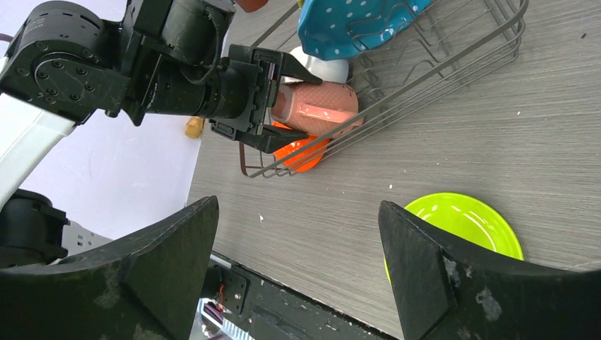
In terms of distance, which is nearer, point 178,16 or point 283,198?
point 178,16

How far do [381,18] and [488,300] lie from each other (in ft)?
1.496

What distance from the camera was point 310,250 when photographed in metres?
0.506

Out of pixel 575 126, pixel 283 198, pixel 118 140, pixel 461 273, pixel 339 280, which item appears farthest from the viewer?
pixel 118 140

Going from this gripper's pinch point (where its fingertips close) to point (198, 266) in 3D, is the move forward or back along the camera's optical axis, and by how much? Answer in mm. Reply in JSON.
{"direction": "back", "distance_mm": 27}

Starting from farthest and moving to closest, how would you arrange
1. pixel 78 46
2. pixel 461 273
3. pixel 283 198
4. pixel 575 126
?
pixel 283 198
pixel 575 126
pixel 78 46
pixel 461 273

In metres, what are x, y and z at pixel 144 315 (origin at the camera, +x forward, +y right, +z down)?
(0.081, -0.042, 0.039)

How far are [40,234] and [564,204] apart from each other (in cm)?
56.6

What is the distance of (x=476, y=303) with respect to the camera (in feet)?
0.217

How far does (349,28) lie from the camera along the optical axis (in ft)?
1.434

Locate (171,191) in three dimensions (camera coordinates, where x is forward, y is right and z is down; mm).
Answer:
(884, -378, 59)

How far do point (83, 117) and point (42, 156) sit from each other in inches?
2.42

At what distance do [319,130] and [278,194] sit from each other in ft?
0.728

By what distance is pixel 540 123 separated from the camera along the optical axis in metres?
0.328

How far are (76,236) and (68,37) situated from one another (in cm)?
29.0

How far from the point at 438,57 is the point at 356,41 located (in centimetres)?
12.3

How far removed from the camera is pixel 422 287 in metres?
0.095

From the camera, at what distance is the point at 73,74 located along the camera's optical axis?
215 mm

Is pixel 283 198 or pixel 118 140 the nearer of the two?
pixel 283 198

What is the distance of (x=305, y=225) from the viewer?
0.523 meters

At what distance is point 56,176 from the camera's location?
0.689m

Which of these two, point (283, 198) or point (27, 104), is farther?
point (283, 198)

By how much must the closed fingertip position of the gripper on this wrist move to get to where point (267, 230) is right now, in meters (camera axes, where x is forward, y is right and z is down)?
(0.436, -0.063, 0.097)

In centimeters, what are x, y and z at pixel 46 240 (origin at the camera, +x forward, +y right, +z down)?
(35.8, -30.2, 8.2)

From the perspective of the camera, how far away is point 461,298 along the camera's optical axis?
0.072 metres

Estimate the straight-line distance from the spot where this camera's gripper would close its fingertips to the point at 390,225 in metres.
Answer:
0.046

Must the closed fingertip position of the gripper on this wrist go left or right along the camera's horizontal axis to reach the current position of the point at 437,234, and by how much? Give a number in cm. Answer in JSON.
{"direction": "right", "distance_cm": 4.7}
